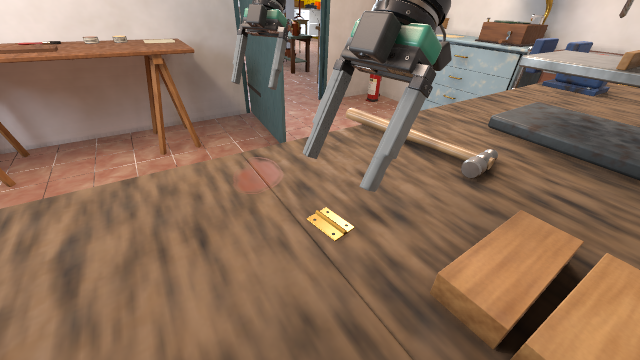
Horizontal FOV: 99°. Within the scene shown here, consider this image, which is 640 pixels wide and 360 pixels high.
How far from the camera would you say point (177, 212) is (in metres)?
0.338

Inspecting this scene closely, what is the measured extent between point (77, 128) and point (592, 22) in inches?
164.10

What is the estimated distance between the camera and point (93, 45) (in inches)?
75.97

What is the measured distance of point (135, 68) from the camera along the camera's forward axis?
7.818 feet

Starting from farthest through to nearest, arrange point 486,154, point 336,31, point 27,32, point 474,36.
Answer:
point 336,31 → point 474,36 → point 27,32 → point 486,154

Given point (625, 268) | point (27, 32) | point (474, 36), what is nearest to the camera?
point (625, 268)

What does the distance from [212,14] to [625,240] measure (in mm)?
3014

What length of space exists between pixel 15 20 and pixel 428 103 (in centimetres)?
336.1

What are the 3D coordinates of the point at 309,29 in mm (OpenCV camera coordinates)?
(-334, -4781, 8660)

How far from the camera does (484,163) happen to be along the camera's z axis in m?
0.416

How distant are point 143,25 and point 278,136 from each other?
143.0 cm

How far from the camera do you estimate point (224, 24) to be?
2590mm

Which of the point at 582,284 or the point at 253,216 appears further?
the point at 253,216

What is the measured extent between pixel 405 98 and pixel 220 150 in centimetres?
231.6

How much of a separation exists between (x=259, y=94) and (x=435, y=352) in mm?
2730

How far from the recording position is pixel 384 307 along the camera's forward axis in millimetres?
241

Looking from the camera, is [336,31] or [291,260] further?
[336,31]

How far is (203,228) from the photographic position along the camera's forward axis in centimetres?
31.6

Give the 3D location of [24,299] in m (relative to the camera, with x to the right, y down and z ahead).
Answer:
(-0.256, 0.104, 0.237)

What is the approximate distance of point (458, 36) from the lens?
2595mm

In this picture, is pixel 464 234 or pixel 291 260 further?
pixel 464 234

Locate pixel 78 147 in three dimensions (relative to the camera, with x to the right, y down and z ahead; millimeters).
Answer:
(-2050, -276, 2314)

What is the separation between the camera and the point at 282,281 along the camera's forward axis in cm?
26.0
